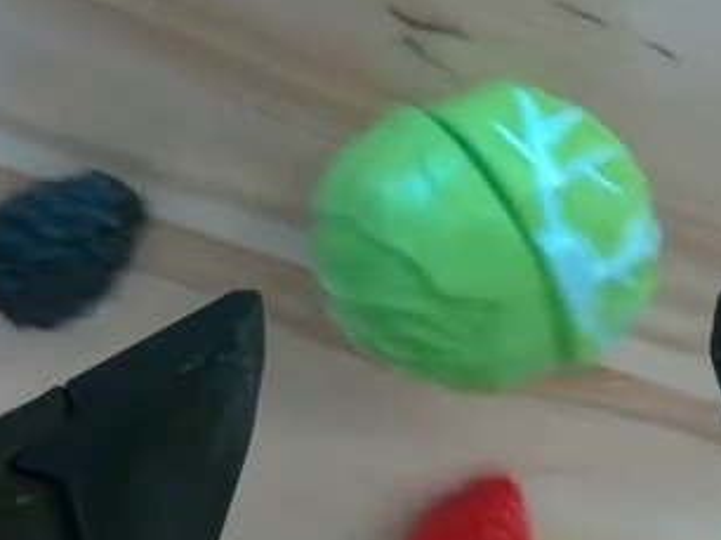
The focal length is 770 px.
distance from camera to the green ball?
10.1 cm
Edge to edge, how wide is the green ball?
5.1 cm
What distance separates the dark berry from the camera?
11.6 cm
